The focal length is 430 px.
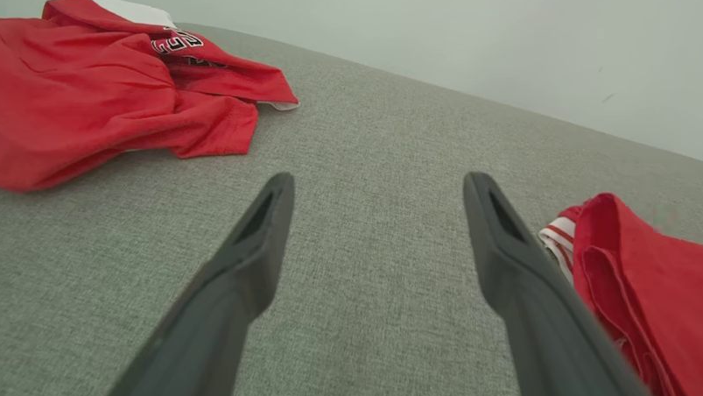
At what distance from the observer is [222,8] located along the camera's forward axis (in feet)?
1.97

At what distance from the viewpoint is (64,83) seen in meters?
0.24

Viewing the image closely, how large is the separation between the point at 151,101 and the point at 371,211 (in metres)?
0.15

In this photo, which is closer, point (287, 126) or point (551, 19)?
point (287, 126)

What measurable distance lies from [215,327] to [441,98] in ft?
1.23

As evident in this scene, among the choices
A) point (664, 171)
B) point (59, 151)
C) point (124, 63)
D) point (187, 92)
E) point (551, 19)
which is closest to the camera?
point (59, 151)

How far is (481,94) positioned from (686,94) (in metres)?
0.29

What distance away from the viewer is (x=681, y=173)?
1.305 feet

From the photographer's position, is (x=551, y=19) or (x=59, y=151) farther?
(x=551, y=19)

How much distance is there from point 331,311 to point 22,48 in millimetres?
253

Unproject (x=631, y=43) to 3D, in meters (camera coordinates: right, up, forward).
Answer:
(0.386, 0.211, 0.548)

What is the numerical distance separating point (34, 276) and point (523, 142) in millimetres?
345

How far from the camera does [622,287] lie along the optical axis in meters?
0.21

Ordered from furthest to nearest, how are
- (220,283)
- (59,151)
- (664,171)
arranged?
(664,171)
(59,151)
(220,283)

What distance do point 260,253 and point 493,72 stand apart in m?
0.59

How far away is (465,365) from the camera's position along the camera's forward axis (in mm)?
199

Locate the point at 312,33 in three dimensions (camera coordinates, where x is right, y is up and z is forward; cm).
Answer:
(-5.9, 23.9, 60.2)

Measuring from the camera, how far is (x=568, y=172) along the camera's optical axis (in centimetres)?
33.7

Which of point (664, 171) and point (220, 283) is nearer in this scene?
point (220, 283)

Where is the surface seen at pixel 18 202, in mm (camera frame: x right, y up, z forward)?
(-168, -2, 220)

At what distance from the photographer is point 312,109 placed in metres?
0.33

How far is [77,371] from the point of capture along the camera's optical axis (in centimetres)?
17.4

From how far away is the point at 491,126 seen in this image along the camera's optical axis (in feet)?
1.24
